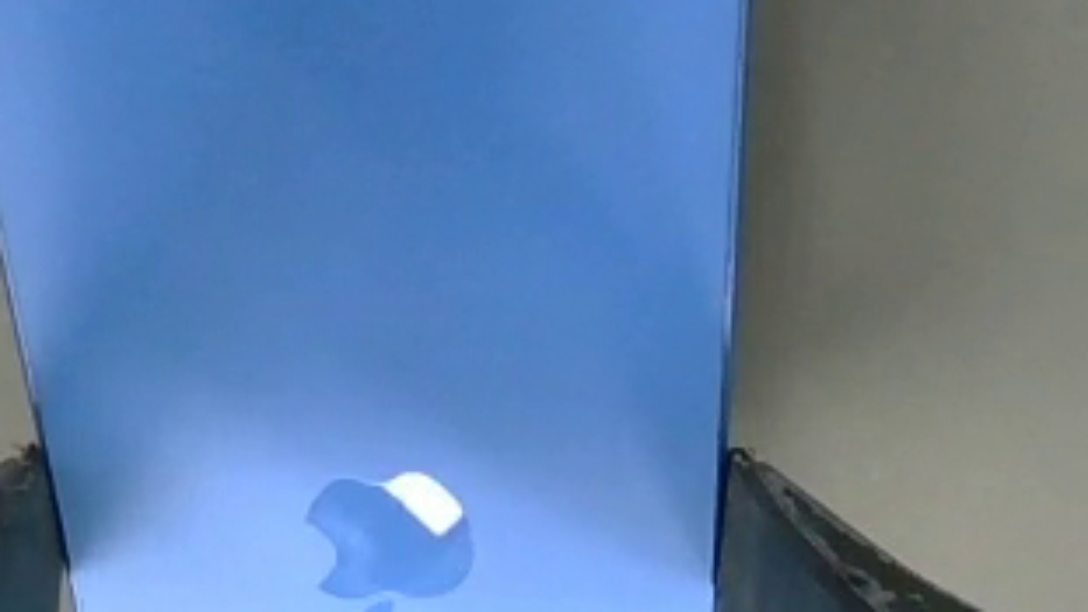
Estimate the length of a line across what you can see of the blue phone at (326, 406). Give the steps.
Physical size ≈ 6.9 cm
Edges: (37, 416), (725, 393)
Size in the image = √((725 − 37)² + (416 − 393)²) = 688 px
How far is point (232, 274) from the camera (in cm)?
13.0
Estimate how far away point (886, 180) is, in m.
0.14
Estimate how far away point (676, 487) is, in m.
0.14
